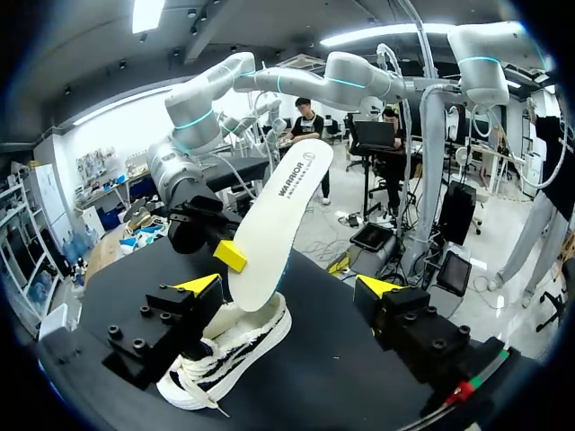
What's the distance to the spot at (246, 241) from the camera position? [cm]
~23.2 cm
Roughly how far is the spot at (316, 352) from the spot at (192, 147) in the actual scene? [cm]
~46.0 cm
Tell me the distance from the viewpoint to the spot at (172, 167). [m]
~0.296 m
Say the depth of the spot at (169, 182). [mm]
~286 mm
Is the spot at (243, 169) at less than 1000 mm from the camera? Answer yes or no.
no
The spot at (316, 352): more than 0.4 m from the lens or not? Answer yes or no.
no
